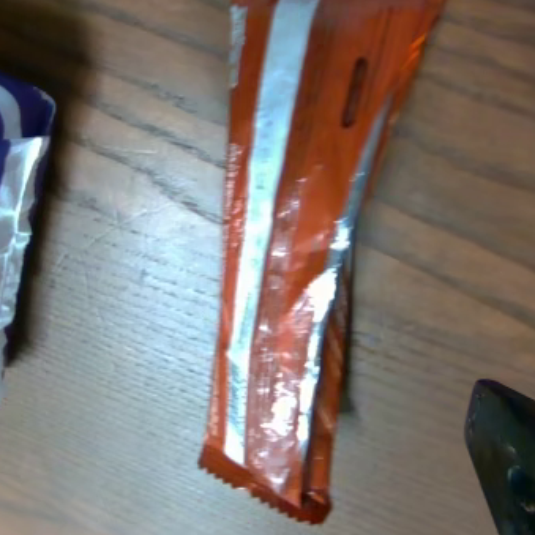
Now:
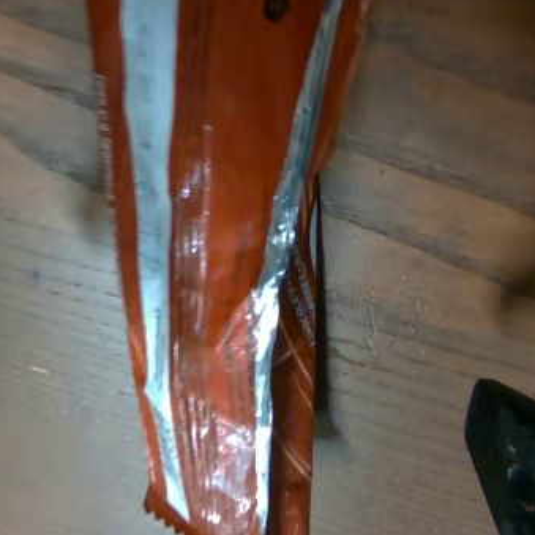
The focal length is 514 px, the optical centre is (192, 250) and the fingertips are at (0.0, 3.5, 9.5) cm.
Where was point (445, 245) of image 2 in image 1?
[435, 267]
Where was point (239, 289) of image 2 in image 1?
[309, 276]
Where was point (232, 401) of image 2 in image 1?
[294, 355]
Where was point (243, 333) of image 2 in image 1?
[309, 304]
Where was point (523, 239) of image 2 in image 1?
[486, 266]
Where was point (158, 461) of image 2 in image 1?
[223, 414]
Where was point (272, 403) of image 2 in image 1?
[319, 359]
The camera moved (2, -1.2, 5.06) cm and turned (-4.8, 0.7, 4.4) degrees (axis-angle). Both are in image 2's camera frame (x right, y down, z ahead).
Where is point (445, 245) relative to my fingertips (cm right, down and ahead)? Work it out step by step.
Same point in image 1: (435, 267)
Lens distortion: small
With the camera's turn undone = (435, 267) rotated by (4.8, -0.7, -4.4) degrees = (427, 206)
Disparity in y = 206 − 245 = -39 px
Pixels from centre = 206 − 250 = -44 px
Depth = (focal length × move down − pixels from centre × move ahead) / disparity = (514 × (-1.2) − (-44) × 5.06) / (-39) = (-616.8 − (-222.64)) / (-39) = -394.16 / (-39) = 10.1 cm
Right of the camera = (x − centre x) × depth / focal length = (445 − 192) × 10.1 / 514 = 5.0 cm
Down from the camera = (y − centre y) × depth / focal length = (245 − 250) × 10.1 / 514 = -0.1 cm
From the fingertips = (right, down, depth) − fingertips = (5.0, -0.1, 10.1) − (0.0, 3.5, 9.5) = (5.0, -3.6, 0.6) cm
Between the fingers? no
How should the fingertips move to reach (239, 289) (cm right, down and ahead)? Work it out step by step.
Same point in image 1: (309, 276)
Lens distortion: small
With the camera's turn undone = (309, 276) rotated by (4.8, -0.7, -4.4) degrees = (302, 224)
Disparity in y = 224 − 289 = -65 px
Pixels from centre = 224 − 250 = -26 px
Depth = (focal length × move down − pixels from centre × move ahead) / disparity = (514 × (-1.2) − (-26) × 5.06) / (-65) = (-616.8 − (-131.56)) / (-65) = -485.24 / (-65) = 7.5 cm
Right of the camera = (x − centre x) × depth / focal length = (239 − 192) × 7.5 / 514 = 0.7 cm
Down from the camera = (y − centre y) × depth / focal length = (289 − 250) × 7.5 / 514 = 0.6 cm
From the fingertips = (right, down, depth) − fingertips = (0.7, 0.6, 7.5) − (0.0, 3.5, 9.5) = (0.7, -2.9, -2.0) cm
Between the fingers? no
